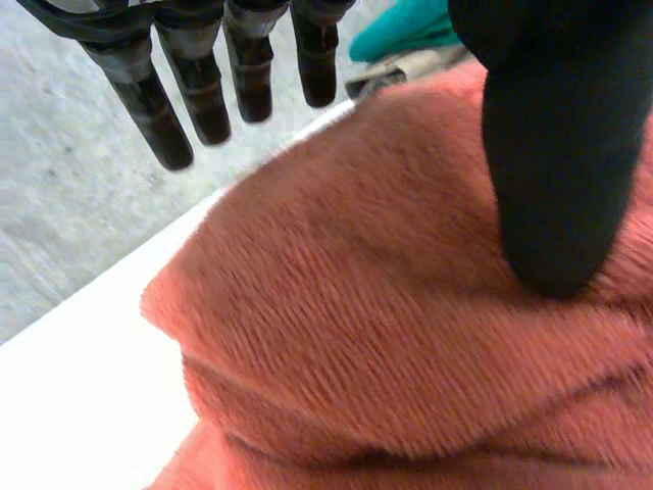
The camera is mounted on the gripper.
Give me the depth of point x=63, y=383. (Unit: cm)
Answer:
31.6
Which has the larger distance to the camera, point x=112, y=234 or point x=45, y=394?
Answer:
point x=112, y=234
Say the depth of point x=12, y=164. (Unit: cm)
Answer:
51.8
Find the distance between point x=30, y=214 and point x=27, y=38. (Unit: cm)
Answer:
23.1
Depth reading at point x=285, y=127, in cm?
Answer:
78.5
